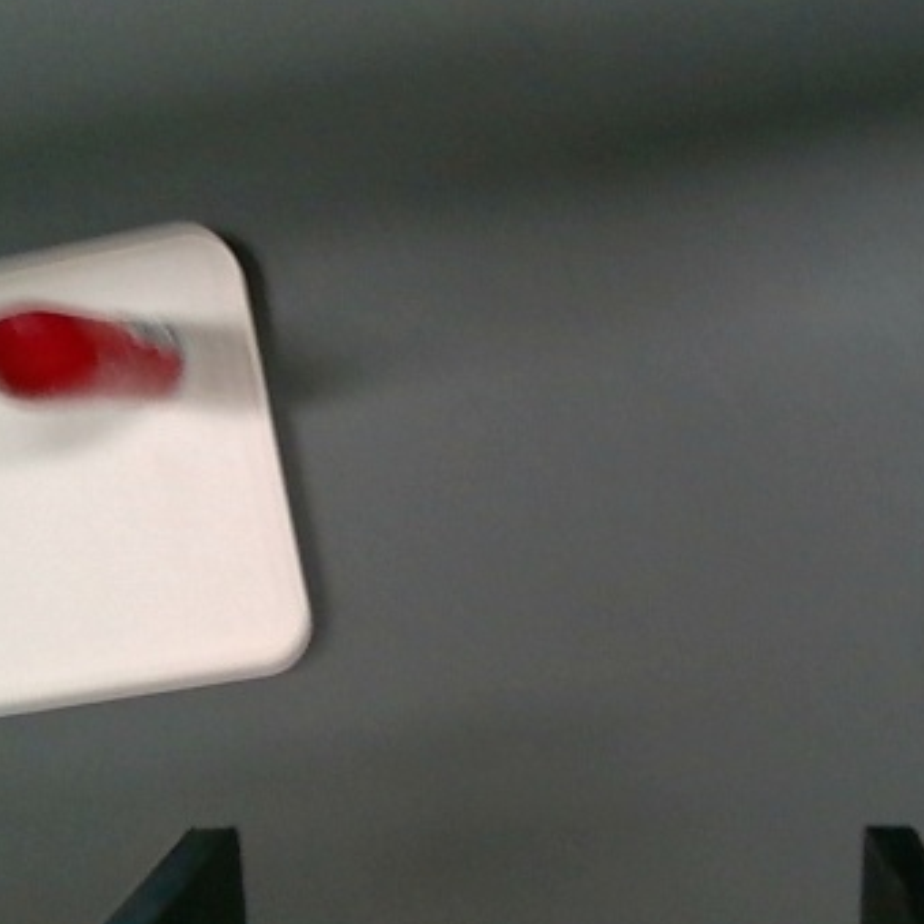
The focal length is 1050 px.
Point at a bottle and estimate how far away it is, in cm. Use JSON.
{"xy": [34, 350], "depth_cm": 49.7}
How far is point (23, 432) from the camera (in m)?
0.633
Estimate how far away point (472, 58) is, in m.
0.594
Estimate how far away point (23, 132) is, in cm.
61.6
